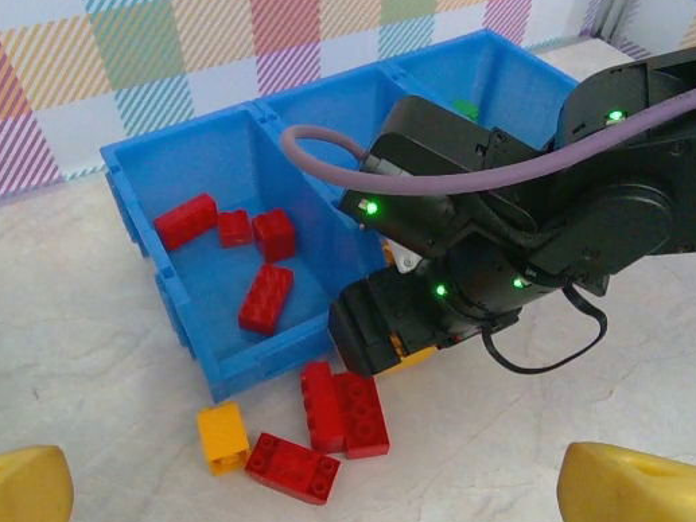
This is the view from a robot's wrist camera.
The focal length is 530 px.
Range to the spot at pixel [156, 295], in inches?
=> 19.5
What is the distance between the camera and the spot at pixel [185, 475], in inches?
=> 15.2
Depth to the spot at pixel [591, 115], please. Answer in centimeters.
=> 23.3
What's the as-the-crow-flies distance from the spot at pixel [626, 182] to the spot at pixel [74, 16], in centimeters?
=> 53.6
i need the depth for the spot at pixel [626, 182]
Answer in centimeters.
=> 21.0
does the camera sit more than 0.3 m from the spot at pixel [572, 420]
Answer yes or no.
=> Yes
